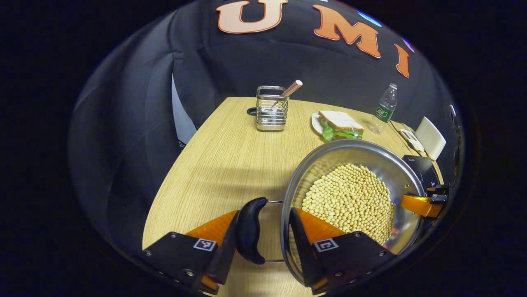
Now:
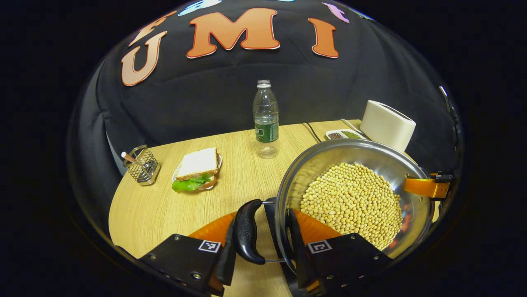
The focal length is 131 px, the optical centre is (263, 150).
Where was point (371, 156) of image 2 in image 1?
[377, 161]
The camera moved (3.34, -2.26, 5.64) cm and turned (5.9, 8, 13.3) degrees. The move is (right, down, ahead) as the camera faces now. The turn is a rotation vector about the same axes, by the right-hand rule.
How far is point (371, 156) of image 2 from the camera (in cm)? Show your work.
Match in image 1: (377, 161)
Lens distortion: too large to triangulate
Estimated depth ≈ 17.3 cm
